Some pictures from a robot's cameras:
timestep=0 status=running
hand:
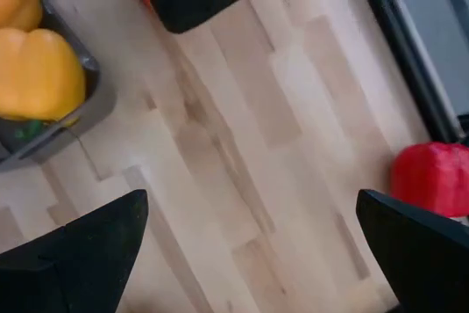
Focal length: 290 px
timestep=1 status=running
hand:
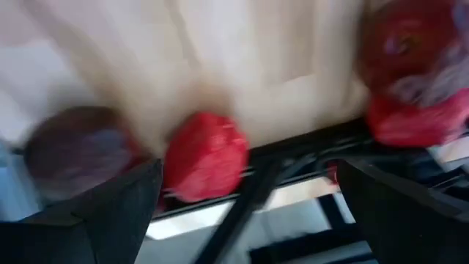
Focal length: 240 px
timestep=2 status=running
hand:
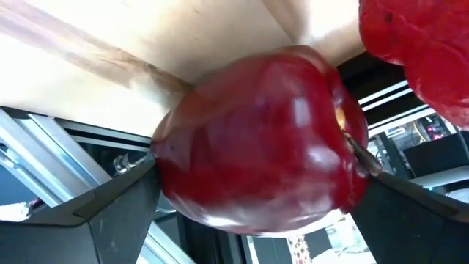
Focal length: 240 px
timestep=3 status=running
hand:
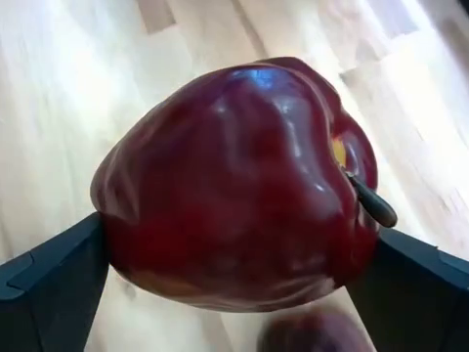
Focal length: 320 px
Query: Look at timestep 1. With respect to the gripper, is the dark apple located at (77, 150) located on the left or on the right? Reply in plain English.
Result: With the gripper as reference, the dark apple located at (77, 150) sits to the left.
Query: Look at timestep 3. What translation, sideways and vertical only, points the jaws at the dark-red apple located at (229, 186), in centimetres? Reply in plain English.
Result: Aligning the claw with the dark-red apple located at (229, 186) in the gripper frame takes 0.4 cm to the left and 2.9 cm up.
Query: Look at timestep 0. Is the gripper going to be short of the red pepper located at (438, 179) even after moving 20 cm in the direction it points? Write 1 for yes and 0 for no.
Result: 0
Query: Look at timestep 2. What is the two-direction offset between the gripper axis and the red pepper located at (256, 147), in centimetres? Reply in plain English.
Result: For a straight-on approach to the red pepper located at (256, 147), shift the end effector 0.4 cm to the left and 2.5 cm up.
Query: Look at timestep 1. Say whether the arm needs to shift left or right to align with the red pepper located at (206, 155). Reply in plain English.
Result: With respect to the fingers, the red pepper located at (206, 155) is located on the left.
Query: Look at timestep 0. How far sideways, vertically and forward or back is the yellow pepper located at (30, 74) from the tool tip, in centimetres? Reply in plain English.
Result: The TCP reaches the yellow pepper located at (30, 74) after a tool-frame translation of 16.7 cm to the left, 3.9 cm up and 13.1 cm forward.
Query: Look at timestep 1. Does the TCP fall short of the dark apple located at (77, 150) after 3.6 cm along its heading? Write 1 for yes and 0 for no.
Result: 1
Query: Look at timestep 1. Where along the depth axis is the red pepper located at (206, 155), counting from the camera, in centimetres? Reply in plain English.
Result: Looking through the camera, the red pepper located at (206, 155) is about 20.1 cm away.
